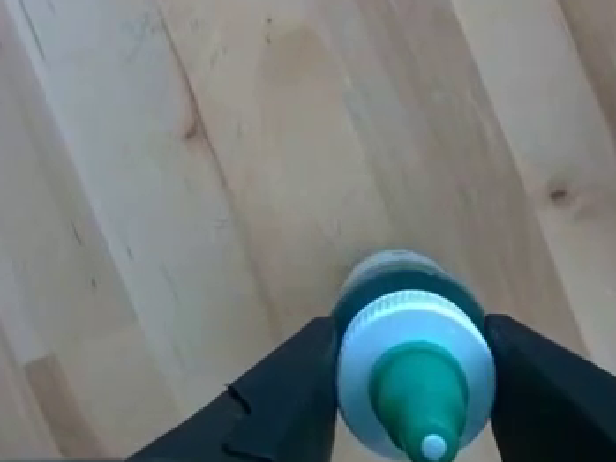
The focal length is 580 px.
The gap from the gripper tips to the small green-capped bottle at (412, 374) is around 22 mm.
